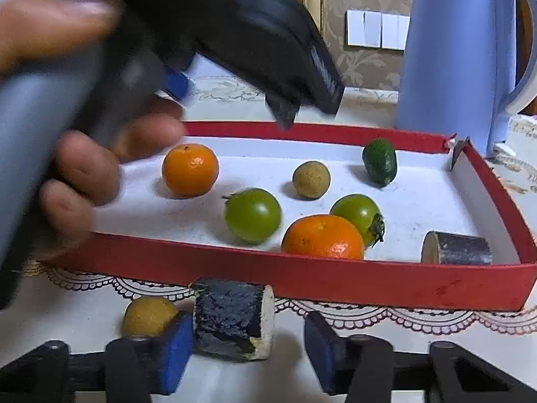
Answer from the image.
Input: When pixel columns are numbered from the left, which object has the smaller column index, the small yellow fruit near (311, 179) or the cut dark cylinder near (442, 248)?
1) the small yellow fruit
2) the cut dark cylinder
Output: 1
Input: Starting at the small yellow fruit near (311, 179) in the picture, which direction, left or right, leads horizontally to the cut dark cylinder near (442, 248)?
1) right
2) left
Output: 1
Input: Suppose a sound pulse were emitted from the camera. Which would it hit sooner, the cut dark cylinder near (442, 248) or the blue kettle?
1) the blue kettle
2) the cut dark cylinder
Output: 2
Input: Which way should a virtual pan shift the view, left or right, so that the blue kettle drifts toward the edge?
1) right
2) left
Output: 2
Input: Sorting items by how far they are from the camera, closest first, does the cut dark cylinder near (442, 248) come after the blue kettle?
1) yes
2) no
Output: 2
